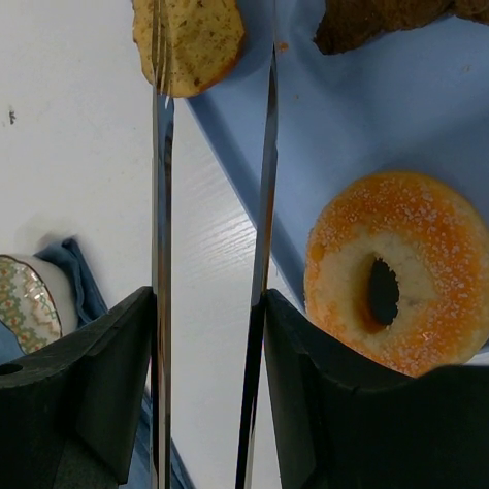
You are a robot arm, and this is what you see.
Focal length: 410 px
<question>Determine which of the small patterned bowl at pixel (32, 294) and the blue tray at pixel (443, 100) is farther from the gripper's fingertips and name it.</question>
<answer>the small patterned bowl</answer>
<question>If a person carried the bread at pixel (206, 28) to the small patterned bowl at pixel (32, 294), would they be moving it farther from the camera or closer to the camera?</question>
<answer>farther</answer>
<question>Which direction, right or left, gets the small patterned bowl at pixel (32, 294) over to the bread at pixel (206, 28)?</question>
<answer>right</answer>
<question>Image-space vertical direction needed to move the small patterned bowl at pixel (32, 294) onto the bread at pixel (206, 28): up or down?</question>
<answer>up</answer>
